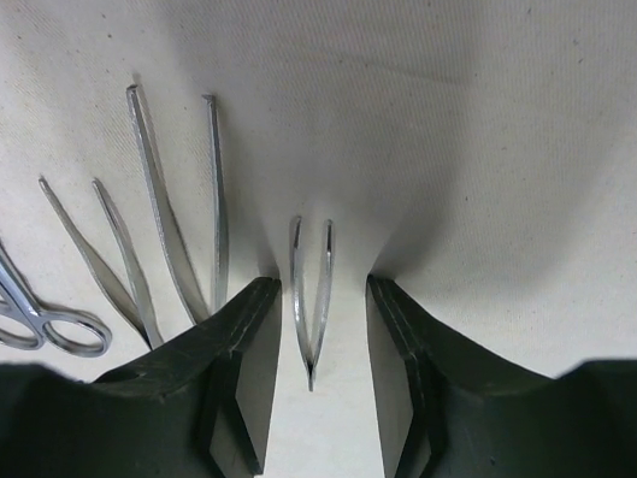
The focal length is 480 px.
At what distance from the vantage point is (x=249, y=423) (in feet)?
0.329

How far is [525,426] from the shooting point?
0.043 m

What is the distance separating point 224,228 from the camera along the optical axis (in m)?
0.130

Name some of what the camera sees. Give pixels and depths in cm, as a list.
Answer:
- cloth (484,117): 9.7 cm

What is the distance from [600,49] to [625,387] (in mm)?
76

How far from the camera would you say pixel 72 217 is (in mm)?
136

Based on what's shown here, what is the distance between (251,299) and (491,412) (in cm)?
8.4

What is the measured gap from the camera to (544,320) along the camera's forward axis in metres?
0.148

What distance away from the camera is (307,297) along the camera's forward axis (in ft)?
0.500

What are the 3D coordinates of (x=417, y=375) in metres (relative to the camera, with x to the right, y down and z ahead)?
(0.016, 0.022, 0.078)

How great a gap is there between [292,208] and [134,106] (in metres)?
0.044

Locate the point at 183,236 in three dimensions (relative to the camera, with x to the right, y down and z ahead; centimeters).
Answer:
(-3.9, -0.1, 13.7)

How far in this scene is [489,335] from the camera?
0.514 feet

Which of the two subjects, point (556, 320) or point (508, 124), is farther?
point (556, 320)

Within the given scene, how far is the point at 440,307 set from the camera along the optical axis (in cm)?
14.8

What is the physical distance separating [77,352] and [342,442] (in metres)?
0.135

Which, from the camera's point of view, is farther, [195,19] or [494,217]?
[494,217]

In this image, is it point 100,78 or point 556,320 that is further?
point 556,320
